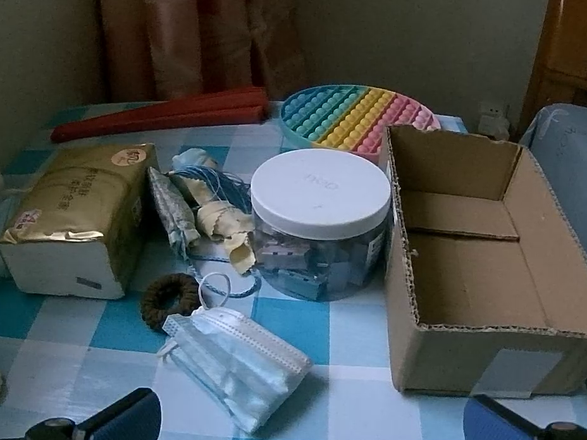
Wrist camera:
Prompt: Please tell me the depth of the brown scrunchie as seen from the camera. Roughly is fine. Write numbers in words.
Response: Thirteen inches

Prompt: Find the depth of the face mask @ (236, 360). Roughly is fine. Write numbers in words.
Response: Ten inches

Prompt: What does the white-lidded jar measure across? Roughly is fine. Write numbers in words.
Response: Three inches

Prompt: Work out how far the cardboard box @ (496, 305) is from the camera's viewpoint. Roughly is fine. Write numbers in words.
Response: Thirteen inches

